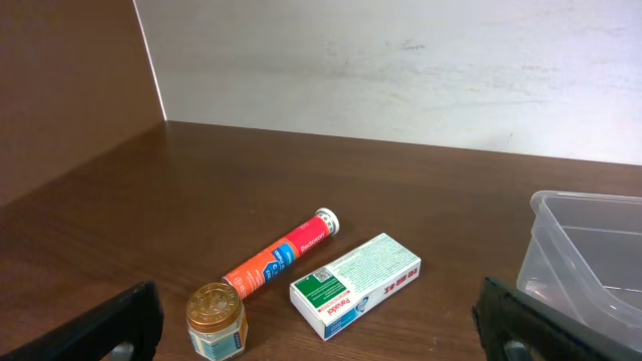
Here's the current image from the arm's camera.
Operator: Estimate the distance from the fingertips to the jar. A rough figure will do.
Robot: 7 in
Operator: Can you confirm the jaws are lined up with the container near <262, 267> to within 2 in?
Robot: no
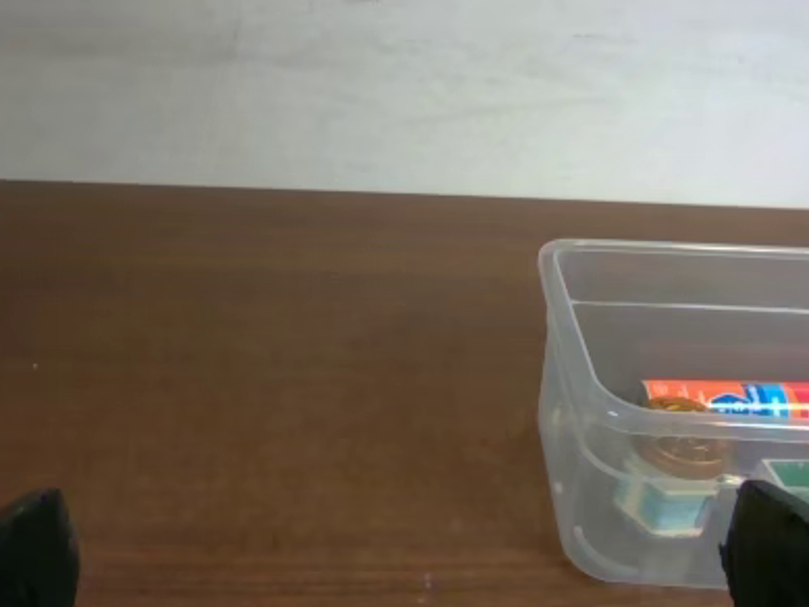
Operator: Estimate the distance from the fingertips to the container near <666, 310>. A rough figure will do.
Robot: 11 in
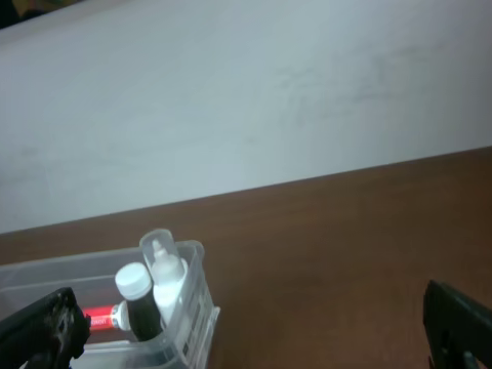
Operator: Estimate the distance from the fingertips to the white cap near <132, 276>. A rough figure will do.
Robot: 9 in
